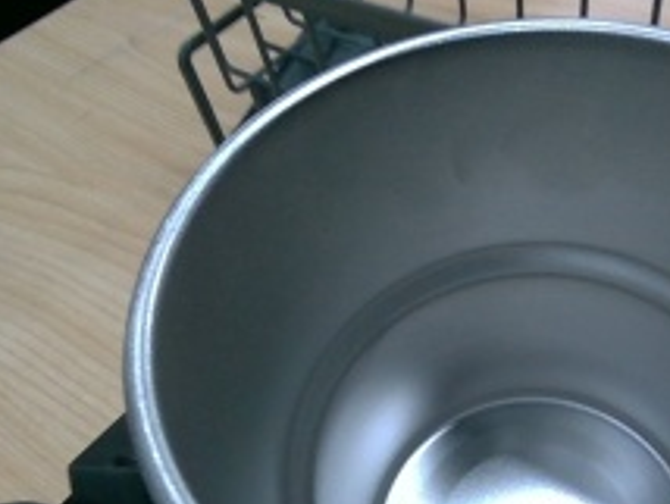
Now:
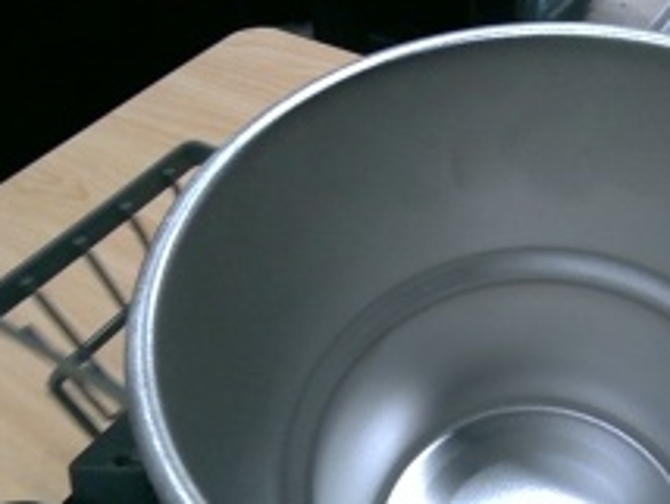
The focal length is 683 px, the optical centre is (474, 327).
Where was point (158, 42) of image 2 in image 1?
out of view
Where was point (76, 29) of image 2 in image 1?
out of view
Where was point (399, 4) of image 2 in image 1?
out of view
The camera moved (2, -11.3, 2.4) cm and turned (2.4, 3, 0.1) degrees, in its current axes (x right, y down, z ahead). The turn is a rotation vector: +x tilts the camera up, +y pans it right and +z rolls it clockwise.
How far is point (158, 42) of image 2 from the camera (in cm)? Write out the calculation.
In image 1: out of view, so can't triangulate
Depth by eye ≈ 86.7 cm
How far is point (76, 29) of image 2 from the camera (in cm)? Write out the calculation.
In image 1: out of view, so can't triangulate
Depth by eye ≈ 77.0 cm
